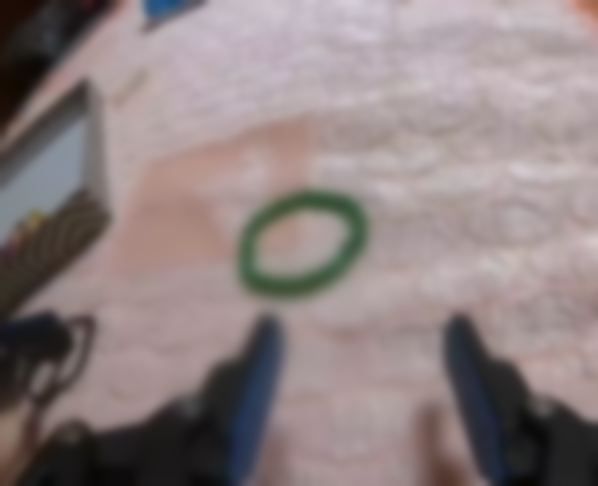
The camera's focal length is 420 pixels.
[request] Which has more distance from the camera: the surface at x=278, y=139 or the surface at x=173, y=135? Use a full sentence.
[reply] In this photo, of the surface at x=173, y=135 and the surface at x=278, y=139, the more distant one is the surface at x=173, y=135.
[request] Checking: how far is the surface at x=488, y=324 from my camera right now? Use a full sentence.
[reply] The estimated depth of the surface at x=488, y=324 from the camera is 5.7 inches.
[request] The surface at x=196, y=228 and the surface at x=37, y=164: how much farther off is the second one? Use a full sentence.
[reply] Taking the surface at x=196, y=228 as the reference, the surface at x=37, y=164 is farther away by 6.5 inches.
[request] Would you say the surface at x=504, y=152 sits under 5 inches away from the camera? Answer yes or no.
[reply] No
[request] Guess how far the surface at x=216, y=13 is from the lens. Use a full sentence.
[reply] The surface at x=216, y=13 has a depth from the camera of 17.6 inches.
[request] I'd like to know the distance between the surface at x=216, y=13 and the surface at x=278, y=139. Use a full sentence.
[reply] Measured point to point, the surface at x=216, y=13 and the surface at x=278, y=139 are 11.9 inches apart.
